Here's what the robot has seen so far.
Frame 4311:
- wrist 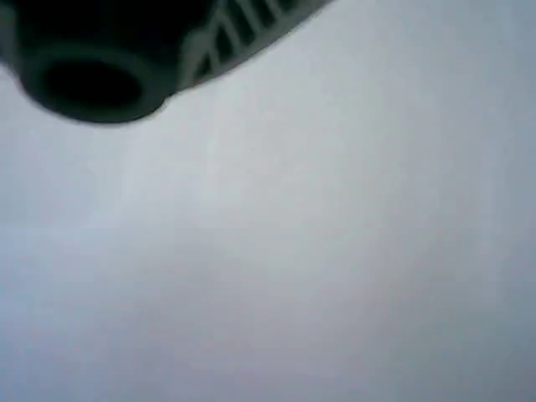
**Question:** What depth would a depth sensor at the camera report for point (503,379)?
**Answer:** 8 inches

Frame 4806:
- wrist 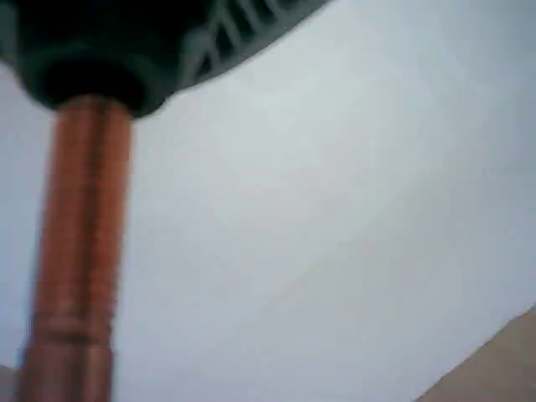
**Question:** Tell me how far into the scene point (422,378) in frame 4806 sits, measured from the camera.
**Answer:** 10 inches

